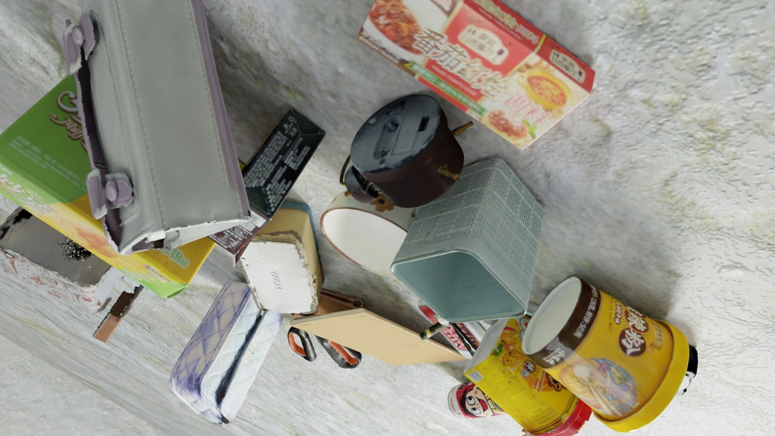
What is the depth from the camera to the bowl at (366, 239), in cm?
54.8
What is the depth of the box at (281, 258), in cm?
67.9
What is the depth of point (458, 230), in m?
0.433
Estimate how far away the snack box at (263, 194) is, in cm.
53.8
